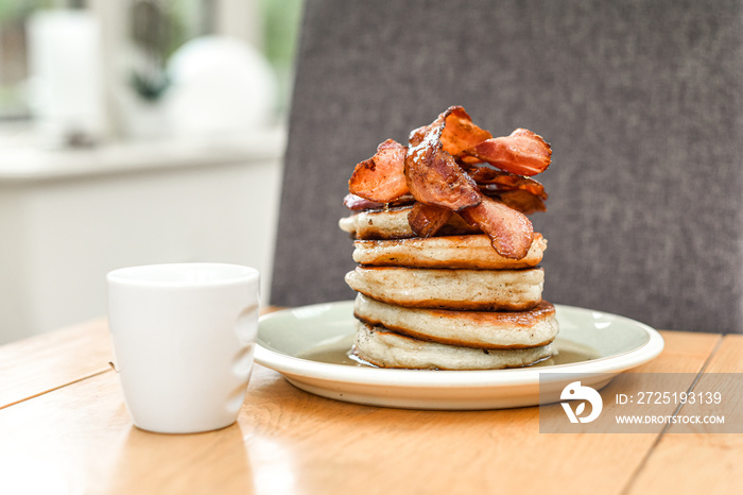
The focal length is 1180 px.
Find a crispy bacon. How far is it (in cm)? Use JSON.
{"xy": [437, 171], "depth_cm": 62.7}
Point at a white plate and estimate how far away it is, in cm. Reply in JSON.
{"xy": [447, 387], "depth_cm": 59.8}
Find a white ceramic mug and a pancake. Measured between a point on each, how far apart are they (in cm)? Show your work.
White ceramic mug: at (184, 342), depth: about 57.7 cm
Pancake: at (464, 324), depth: about 63.4 cm
Difference in the image plane: about 14.2 cm
Depth difference = 63.4 - 57.7 = 5.7 cm
Straight-line distance = sqrt(difference in the image plane^2 + depth difference^2) = sqrt(14.2^2 + 5.7^2) = 15.3 cm
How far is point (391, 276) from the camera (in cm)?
65.1
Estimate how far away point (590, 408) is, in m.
0.63
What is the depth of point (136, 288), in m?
0.57
